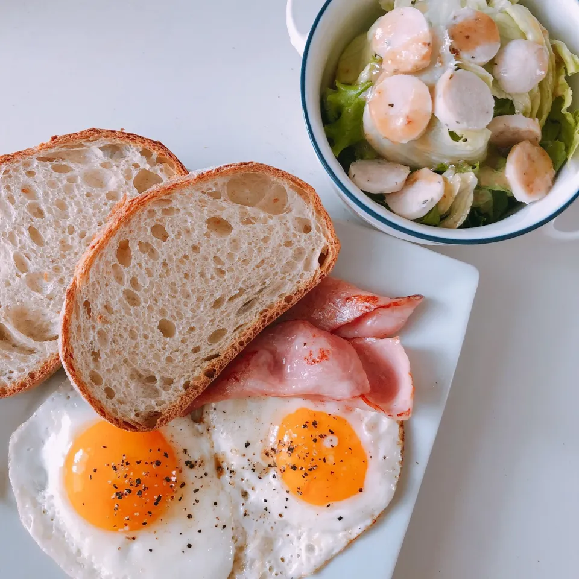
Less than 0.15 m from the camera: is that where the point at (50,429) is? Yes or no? no
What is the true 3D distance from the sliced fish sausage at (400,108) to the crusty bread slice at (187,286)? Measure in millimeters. about 104 mm
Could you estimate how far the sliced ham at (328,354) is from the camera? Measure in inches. about 12.4 in
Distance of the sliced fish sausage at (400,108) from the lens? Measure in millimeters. about 288 mm
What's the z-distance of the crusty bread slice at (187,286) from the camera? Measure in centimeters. about 31.5 cm
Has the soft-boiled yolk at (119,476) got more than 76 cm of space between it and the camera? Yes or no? no
